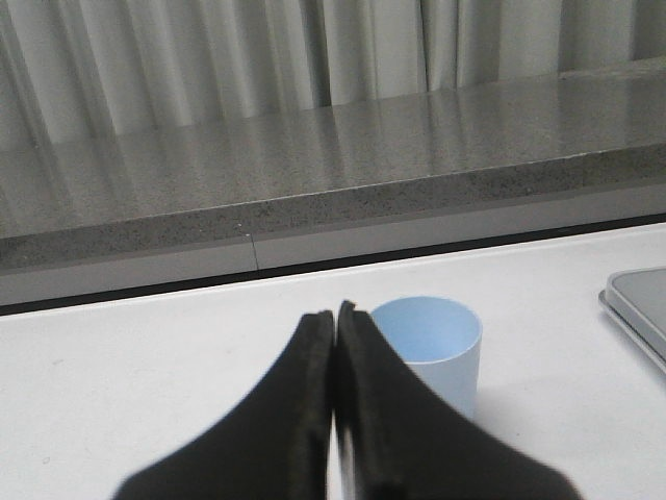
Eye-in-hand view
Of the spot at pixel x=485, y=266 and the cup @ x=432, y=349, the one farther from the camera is the spot at pixel x=485, y=266.
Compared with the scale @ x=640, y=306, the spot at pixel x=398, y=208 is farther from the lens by 0.183 metres.
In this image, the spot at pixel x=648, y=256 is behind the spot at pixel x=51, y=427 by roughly 0.116 metres.
